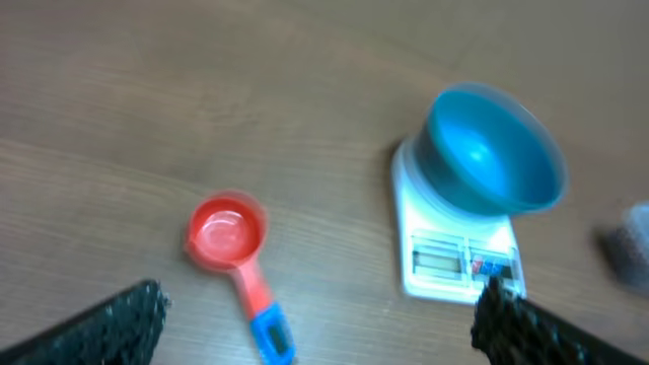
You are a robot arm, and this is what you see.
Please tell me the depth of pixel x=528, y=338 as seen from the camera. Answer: 74 mm.
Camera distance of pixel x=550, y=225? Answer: 480 mm.
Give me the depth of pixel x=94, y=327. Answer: 68 mm.
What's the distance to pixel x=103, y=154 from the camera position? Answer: 310 mm.
